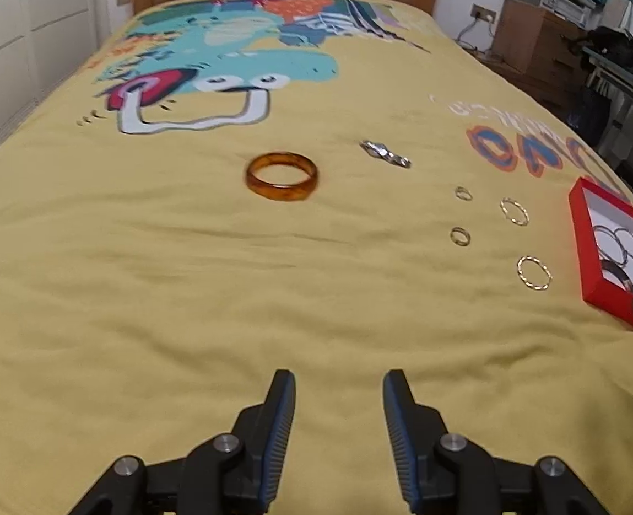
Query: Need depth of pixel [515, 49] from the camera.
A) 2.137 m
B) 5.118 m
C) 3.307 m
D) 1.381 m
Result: D)
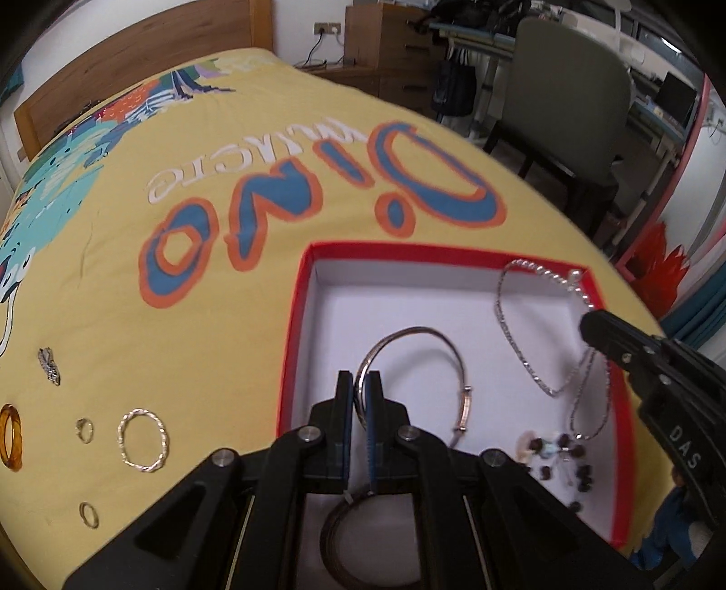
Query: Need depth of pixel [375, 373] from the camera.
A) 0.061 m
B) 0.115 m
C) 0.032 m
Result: B)
